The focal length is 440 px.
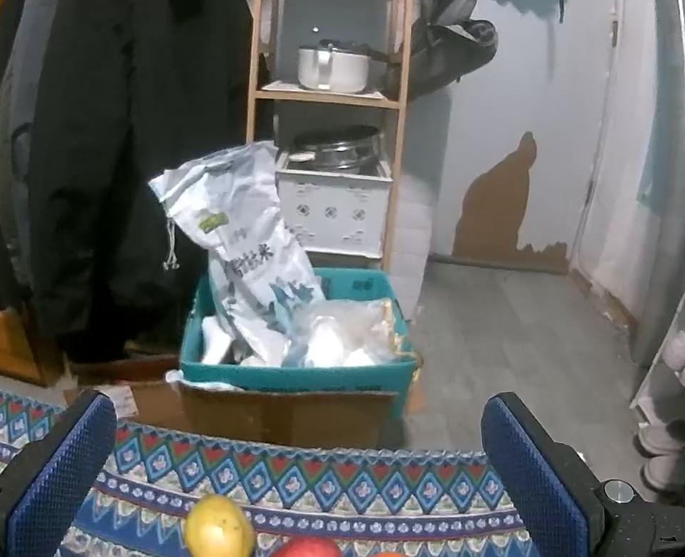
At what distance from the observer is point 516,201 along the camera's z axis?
1.71 meters

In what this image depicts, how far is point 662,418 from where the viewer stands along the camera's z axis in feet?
3.25

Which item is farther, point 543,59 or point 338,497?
point 543,59

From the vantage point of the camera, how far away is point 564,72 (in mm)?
1443

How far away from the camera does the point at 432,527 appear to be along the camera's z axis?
400mm

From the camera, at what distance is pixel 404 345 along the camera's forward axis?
65.8 centimetres

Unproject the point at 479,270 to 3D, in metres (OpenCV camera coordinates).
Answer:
(0.575, -0.033, 1.797)

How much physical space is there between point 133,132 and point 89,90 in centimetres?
10.4

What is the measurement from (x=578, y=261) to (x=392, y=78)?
1367 millimetres

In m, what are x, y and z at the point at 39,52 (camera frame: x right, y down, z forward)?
(-0.484, -0.372, 0.525)

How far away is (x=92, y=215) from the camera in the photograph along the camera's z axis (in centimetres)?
62.6

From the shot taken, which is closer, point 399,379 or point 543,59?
point 399,379

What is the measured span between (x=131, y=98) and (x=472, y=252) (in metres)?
1.51

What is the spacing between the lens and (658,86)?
123.0cm

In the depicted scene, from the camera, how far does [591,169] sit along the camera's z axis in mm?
1629

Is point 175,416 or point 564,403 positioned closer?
point 175,416

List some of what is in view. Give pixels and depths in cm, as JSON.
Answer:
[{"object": "patterned worktop", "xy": [391, 466], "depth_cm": 44.7}]

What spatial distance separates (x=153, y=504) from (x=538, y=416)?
1.00 m
